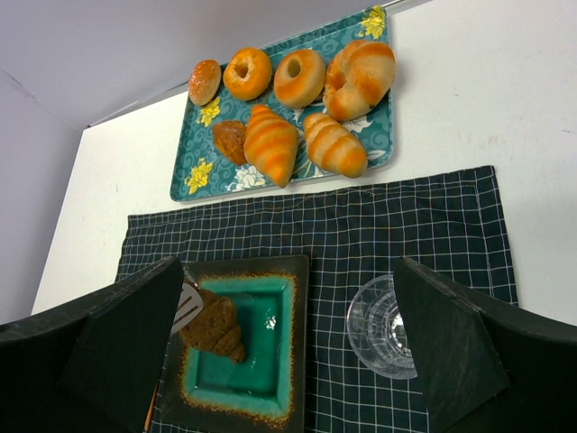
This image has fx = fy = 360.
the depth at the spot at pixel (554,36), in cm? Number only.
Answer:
39.0
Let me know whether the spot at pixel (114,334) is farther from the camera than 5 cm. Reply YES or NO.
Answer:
YES
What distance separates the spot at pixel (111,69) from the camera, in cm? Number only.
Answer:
71.1
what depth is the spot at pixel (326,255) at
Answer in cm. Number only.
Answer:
43.5
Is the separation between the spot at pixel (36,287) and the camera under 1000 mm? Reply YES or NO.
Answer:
YES
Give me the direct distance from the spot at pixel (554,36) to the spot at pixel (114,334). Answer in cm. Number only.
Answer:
50.8
